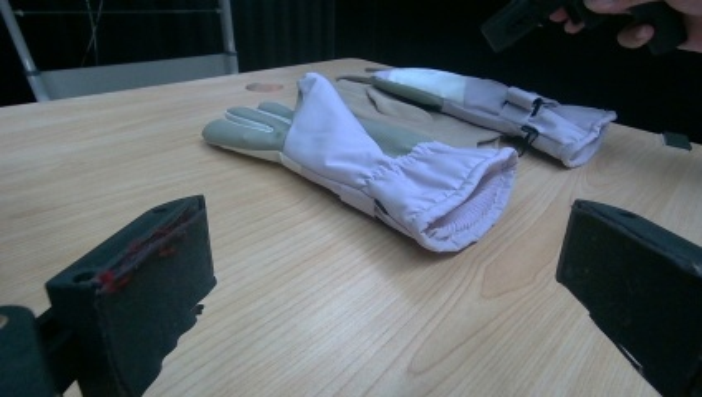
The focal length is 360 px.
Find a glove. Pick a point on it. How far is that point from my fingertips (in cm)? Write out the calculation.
Where the fingertips would meet: pixel (381, 222), depth ≈ 11.4 cm
Glove: pixel (562, 128), depth ≈ 30.5 cm
Ahead = object depth − fingertip depth = 30.5 − 11.4 = 19.1 cm
Right of the fingertips ≈ 17.0 cm
Down from the fingertips ≈ -6.8 cm
Distance = √(ahead² + right² + down²) = √(19.1² + 17.0² + (-6.8)²) = 26.5 cm
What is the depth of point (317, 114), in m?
0.262
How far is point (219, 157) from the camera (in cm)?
29.4
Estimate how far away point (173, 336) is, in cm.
7.4
